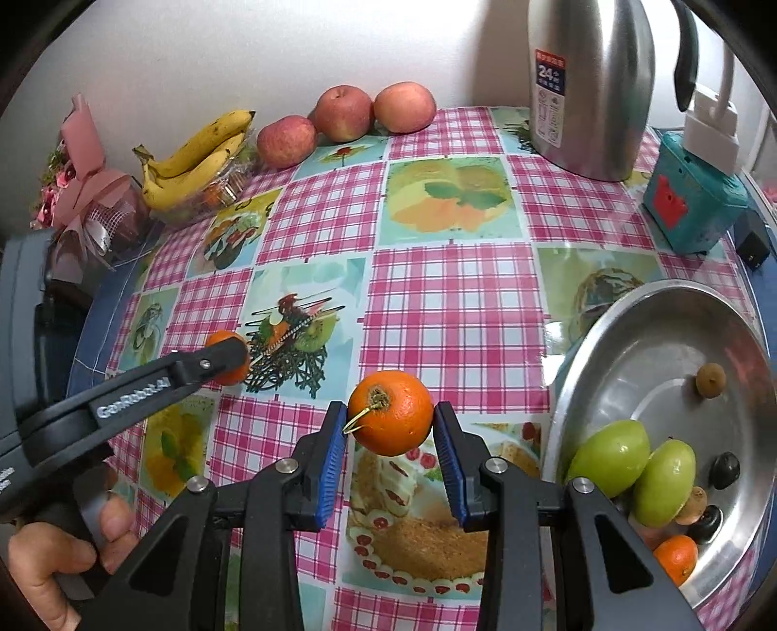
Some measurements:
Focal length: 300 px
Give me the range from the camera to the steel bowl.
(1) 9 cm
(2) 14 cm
2
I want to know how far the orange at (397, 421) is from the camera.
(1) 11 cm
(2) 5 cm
1
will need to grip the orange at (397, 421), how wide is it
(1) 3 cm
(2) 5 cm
1
